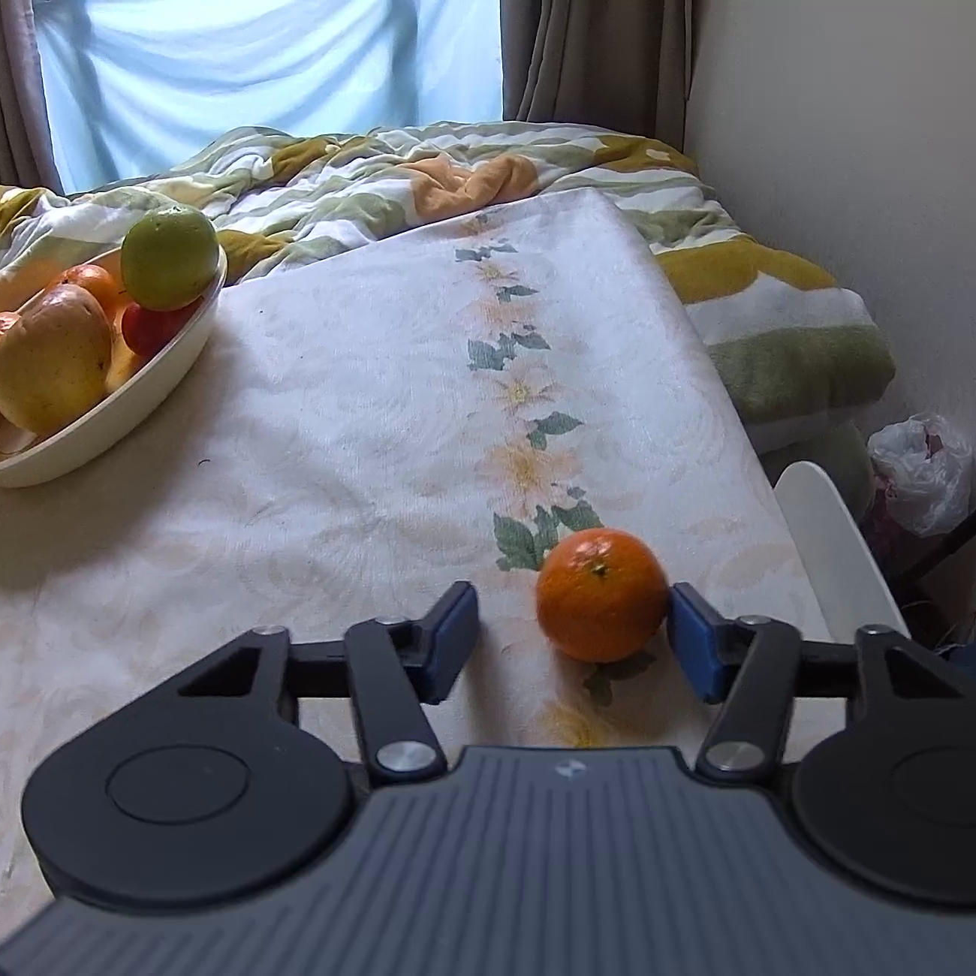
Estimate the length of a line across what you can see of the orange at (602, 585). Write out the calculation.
Actual size: about 3.6 cm
Edges: (602, 528), (602, 662)
Size in pixels = 662 - 528 = 134 px
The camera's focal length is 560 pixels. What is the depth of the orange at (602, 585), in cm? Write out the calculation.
Distance from the camera = focal length * actual size / size in pixels = 560 * 3.6 / 134 = 15.0 cm
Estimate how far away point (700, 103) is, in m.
1.024
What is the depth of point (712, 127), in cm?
100.1
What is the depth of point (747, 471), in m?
0.186
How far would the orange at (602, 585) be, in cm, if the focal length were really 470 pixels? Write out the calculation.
Distance from the camera = focal length * actual size / size in pixels = 470 * 3.6 / 134 = 12.6 cm
